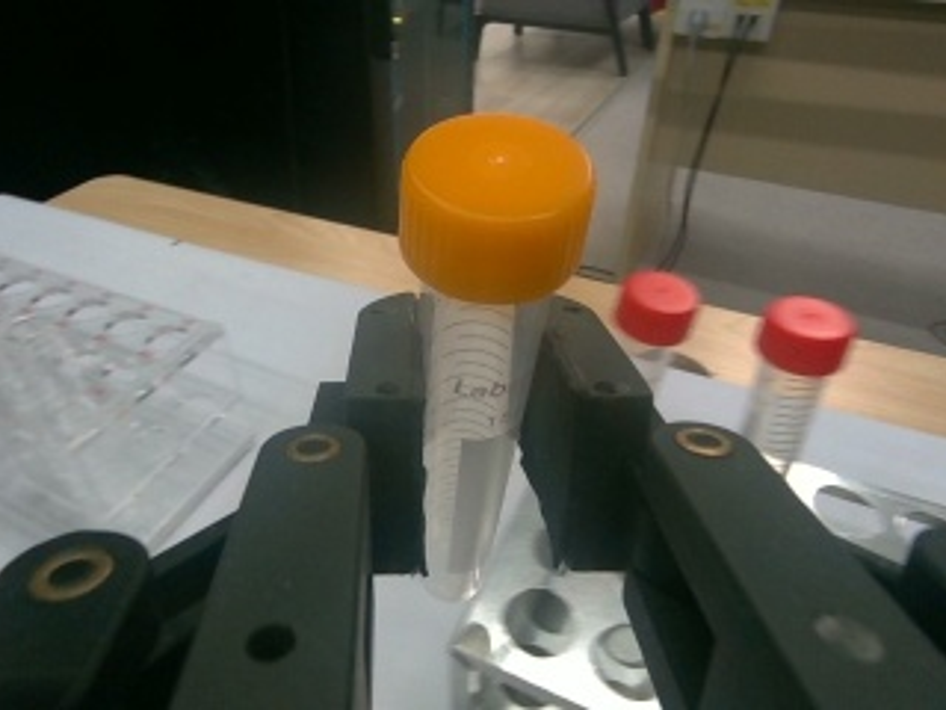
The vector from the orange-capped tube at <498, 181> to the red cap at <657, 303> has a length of 5 in.
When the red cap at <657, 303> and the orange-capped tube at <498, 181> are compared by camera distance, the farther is the red cap.
